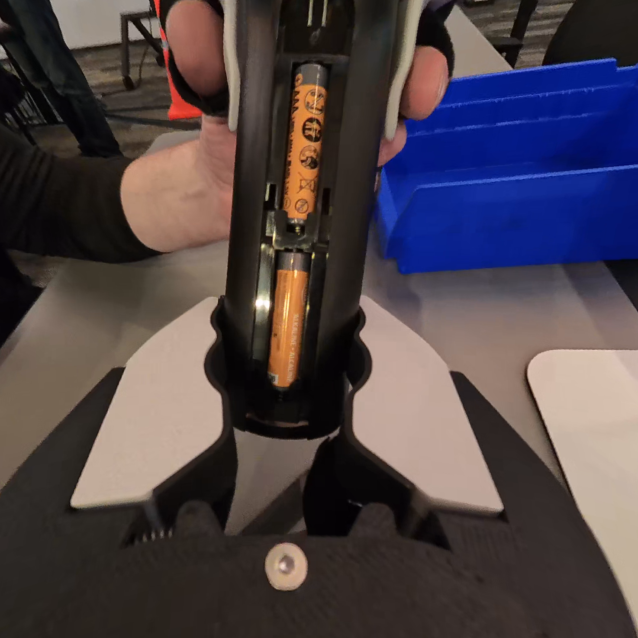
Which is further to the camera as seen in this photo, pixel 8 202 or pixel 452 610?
pixel 8 202

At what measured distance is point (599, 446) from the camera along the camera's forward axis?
0.241 metres

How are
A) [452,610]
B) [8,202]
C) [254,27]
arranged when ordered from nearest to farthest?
[452,610] < [254,27] < [8,202]

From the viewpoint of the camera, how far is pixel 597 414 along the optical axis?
0.835 feet

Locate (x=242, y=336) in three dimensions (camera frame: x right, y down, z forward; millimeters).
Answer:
(-25, 6, 106)

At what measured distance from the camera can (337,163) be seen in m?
0.098

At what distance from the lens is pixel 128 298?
351 millimetres

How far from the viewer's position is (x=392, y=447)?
72mm

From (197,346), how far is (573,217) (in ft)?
1.074

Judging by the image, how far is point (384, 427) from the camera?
77 mm

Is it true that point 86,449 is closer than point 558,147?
Yes

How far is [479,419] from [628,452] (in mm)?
230

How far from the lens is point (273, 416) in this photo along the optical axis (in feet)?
0.356

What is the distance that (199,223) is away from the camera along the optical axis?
25.0 cm

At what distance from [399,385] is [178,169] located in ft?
0.729

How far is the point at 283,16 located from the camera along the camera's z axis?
9.3 cm

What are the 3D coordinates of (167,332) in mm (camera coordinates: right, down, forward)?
(-46, 4, 100)

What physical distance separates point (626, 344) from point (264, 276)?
31.8cm

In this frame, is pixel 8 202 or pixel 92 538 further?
pixel 8 202

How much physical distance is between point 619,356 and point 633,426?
0.185 feet

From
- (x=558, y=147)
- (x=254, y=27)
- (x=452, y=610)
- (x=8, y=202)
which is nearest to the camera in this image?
(x=452, y=610)

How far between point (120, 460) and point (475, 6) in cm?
534.2

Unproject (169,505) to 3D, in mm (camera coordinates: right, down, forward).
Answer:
(-28, 34, 61)
